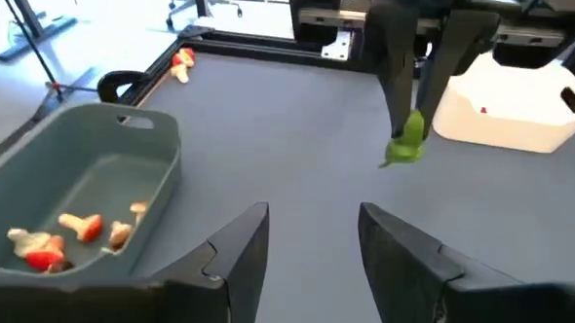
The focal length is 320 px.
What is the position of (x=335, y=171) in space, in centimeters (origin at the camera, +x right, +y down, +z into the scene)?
(6.3, 1.3, 41.2)

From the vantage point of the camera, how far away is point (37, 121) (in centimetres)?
168.8

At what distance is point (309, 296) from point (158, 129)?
0.248 m

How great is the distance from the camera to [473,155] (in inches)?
17.56

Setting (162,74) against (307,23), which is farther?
(162,74)

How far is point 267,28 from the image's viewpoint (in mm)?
679

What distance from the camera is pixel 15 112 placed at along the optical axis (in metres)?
1.729

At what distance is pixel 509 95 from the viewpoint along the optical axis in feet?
1.719

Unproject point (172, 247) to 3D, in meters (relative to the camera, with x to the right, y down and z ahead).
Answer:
(-0.118, 0.089, 0.324)

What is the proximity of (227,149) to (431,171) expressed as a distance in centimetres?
27.6

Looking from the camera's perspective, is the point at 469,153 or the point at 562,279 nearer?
the point at 562,279

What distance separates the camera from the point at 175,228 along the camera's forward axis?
1.115 ft

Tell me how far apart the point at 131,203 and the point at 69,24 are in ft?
9.541

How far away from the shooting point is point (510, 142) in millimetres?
447

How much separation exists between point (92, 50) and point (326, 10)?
259.6 cm

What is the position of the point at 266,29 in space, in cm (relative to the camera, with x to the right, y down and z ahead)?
(-4.5, -28.2, 67.1)

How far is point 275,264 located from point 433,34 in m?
0.243

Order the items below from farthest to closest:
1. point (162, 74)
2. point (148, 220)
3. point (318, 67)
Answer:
point (318, 67) > point (162, 74) > point (148, 220)

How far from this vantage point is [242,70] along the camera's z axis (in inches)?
22.73

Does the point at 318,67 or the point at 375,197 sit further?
the point at 318,67

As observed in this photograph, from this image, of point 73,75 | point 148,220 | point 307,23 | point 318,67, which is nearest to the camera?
point 307,23

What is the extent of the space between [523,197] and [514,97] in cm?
21.5

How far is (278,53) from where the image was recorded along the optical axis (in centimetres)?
60.1
